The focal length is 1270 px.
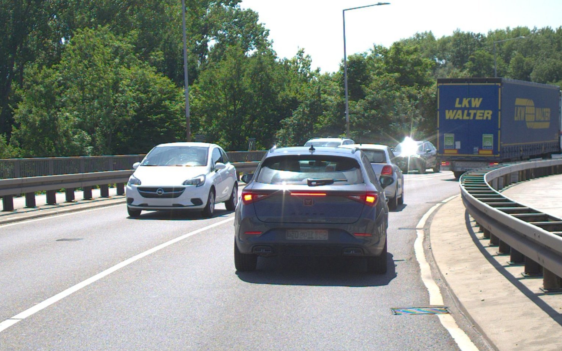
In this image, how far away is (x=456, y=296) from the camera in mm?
12340

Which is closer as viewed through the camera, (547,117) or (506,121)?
(506,121)

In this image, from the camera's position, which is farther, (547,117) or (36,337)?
(547,117)

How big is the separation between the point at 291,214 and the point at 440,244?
17.8 ft

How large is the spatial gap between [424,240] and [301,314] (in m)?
8.25

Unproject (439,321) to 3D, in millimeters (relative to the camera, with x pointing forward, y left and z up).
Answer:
(10517, -1307, -1194)

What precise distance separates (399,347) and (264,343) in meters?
1.00

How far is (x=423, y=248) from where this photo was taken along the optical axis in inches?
701

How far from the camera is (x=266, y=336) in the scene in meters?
9.88

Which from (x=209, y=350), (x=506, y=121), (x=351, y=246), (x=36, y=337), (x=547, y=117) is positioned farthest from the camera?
(x=547, y=117)

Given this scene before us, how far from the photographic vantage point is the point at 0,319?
35.0ft

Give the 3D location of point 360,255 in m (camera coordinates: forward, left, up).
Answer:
(13.19, -0.82, -0.82)

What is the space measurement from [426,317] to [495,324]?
45.1 inches

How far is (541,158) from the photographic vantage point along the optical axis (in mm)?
49174

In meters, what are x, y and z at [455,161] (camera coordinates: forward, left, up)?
(50.07, -6.84, 0.55)

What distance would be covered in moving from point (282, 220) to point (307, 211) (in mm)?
277

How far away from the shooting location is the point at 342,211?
13.2 meters

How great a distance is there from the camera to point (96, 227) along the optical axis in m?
21.7

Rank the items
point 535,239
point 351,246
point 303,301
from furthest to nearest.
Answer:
1. point 351,246
2. point 303,301
3. point 535,239

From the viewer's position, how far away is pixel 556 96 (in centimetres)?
5824

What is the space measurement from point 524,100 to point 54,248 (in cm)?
3647

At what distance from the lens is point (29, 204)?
2780cm

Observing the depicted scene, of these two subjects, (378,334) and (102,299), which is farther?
(102,299)
